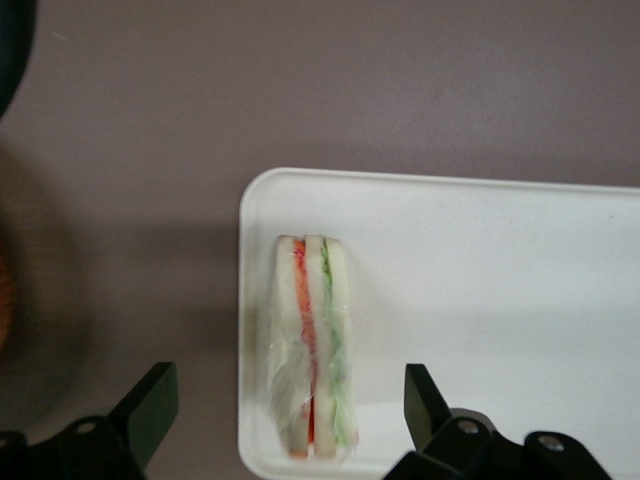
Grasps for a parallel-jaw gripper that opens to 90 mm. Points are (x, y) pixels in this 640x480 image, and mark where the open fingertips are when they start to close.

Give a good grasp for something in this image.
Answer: [[253, 422], [377, 409]]

